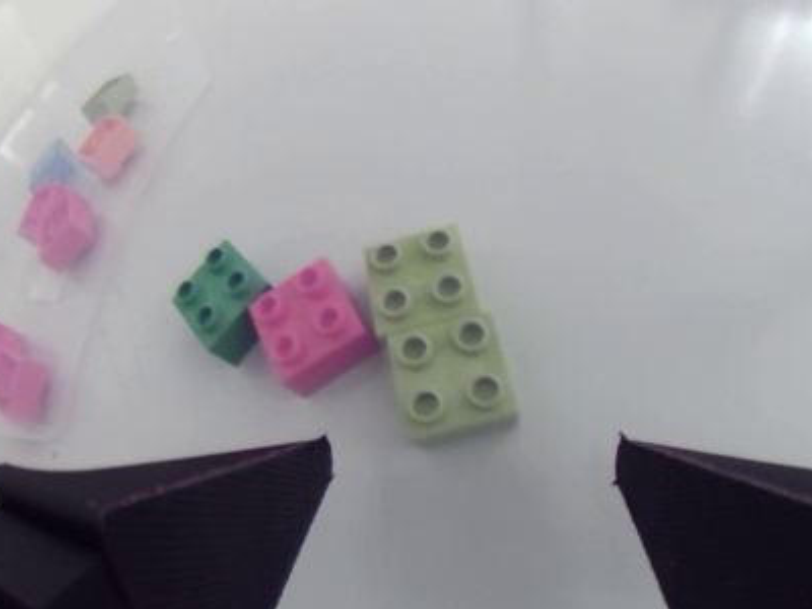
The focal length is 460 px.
Q: To bring the lime-green brick seen at (417,264) toward the small green brick seen at (222,287), should the gripper drag it leftward in the image?
A: yes
Q: Suppose wrapping paper unrolled sideways across the frame reached the lime-green brick seen at (417,264) first and the small green brick seen at (222,287) second. Which edge, right or left, did it start at?
A: right
